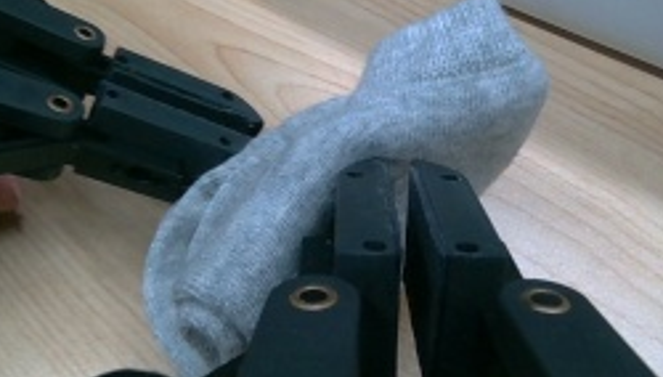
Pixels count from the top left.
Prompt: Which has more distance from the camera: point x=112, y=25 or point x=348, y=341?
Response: Point x=112, y=25 is the more distant one.

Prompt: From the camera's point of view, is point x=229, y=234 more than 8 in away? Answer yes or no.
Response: no

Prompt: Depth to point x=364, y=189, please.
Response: It's about 3.4 in away.

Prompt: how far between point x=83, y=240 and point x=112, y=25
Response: Roughly 3.6 in.

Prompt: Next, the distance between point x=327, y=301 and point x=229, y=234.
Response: Estimated: 1.5 in.

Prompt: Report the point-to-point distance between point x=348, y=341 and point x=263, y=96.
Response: I'd say 5.2 in.

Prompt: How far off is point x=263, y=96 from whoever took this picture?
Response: I'd say 7.2 in.

